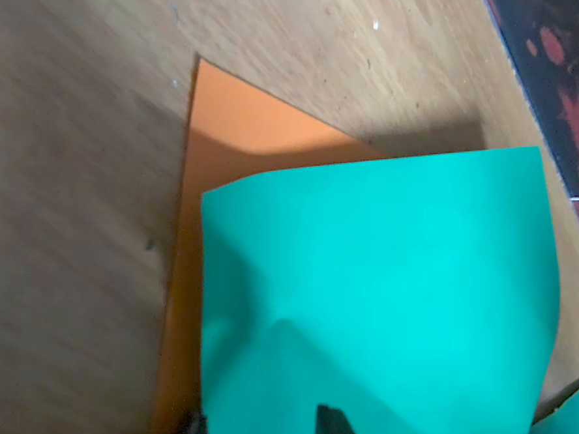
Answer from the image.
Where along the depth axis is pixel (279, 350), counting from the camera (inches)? 4.7 in.
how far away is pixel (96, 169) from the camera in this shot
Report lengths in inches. 3.4 in.
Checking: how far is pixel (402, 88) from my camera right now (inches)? 7.4 in.
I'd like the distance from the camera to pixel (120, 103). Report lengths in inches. 3.6 in.
